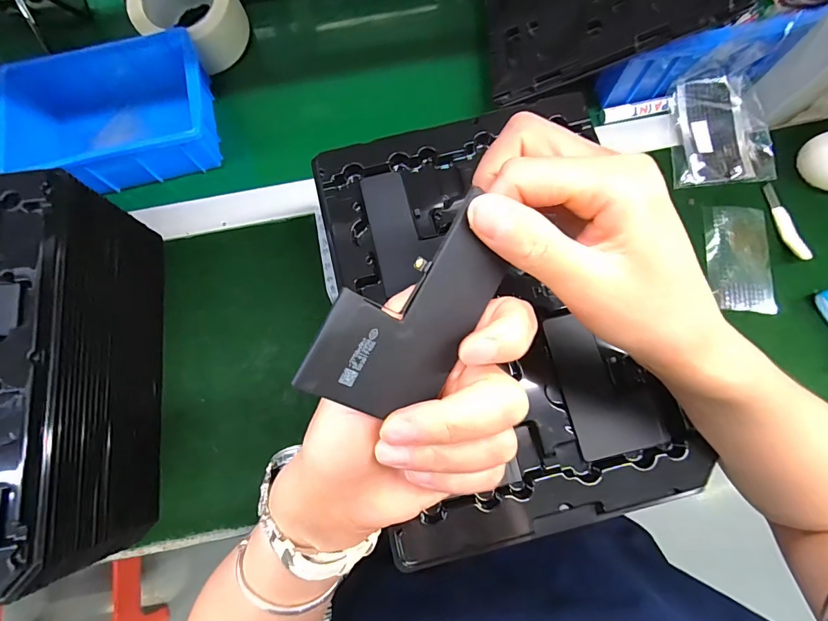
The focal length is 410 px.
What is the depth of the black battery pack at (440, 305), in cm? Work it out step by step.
Endpoints: (477, 189), (355, 410)
Physical size ≈ 9.7 cm
Size in pixels = √((477 - 355)² + (410 - 189)²) = 252 px
Depth = focal length × physical size / size in pixels = 410 × 9.7 / 252 = 15.8 cm
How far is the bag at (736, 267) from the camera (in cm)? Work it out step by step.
Endpoints: (730, 206), (745, 311)
Physical size ≈ 10.7 cm
Size in pixels = √((745 - 730)² + (311 - 206)²) = 106 px
Depth = focal length × physical size / size in pixels = 410 × 10.7 / 106 = 41.4 cm
